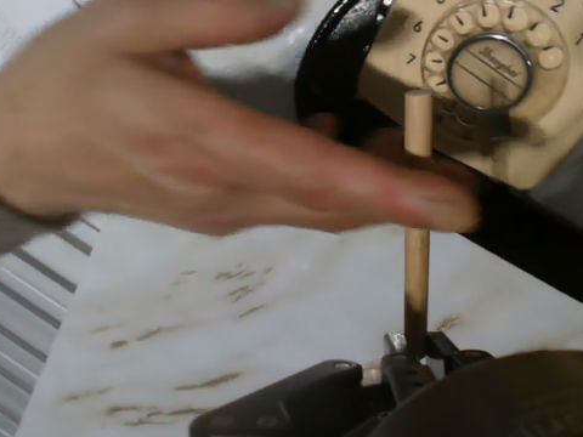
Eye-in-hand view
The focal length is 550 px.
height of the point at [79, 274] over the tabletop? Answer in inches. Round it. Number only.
0
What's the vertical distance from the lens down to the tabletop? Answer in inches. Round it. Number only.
16
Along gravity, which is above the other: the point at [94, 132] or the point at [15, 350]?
point at [94, 132]
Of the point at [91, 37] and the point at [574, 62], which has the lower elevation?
point at [574, 62]
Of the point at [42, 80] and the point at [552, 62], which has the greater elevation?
point at [42, 80]
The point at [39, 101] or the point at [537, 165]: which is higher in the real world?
point at [39, 101]
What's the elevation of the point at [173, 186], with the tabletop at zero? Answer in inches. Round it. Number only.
9
